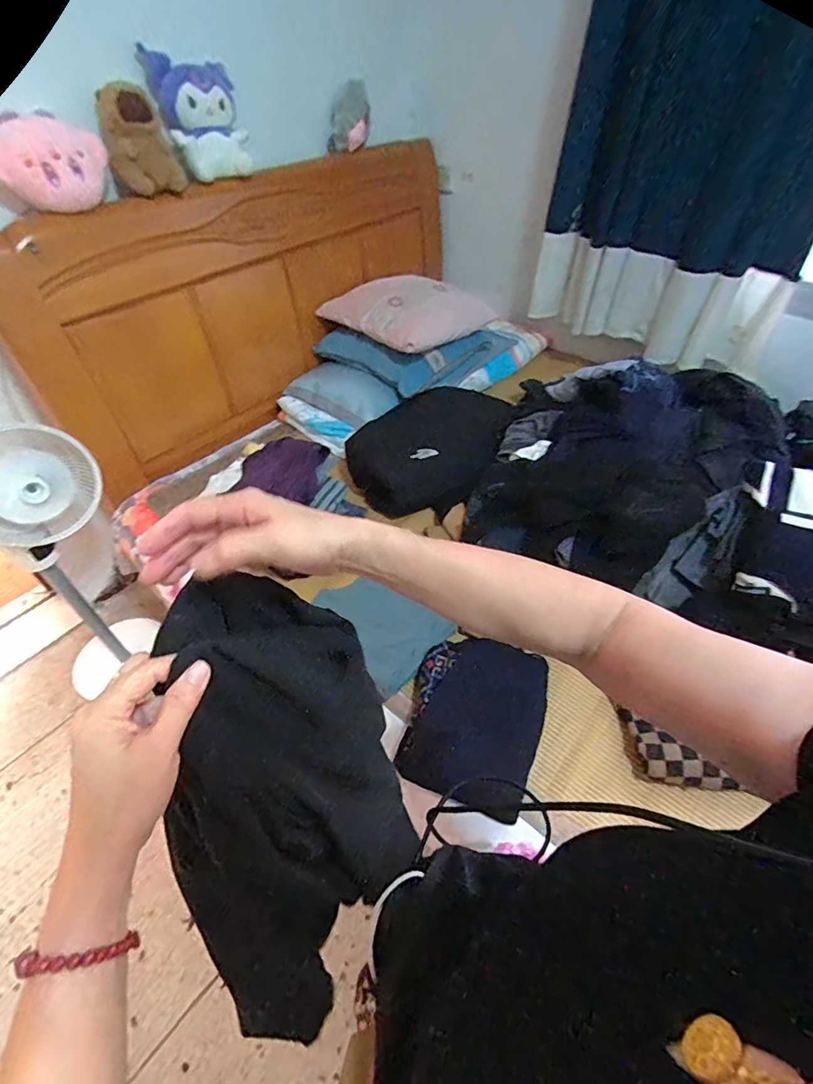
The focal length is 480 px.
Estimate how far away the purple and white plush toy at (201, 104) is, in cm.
117.9
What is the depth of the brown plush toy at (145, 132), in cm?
109.7
